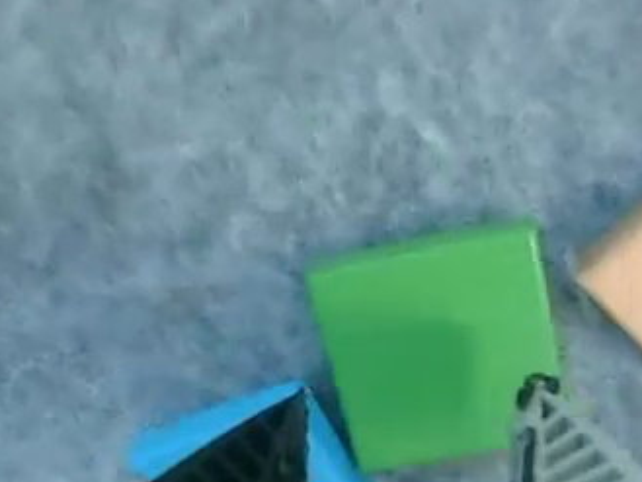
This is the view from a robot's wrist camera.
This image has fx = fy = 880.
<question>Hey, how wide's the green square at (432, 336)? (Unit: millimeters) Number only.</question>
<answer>35</answer>
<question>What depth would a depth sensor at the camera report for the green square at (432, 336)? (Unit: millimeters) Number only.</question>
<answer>134</answer>
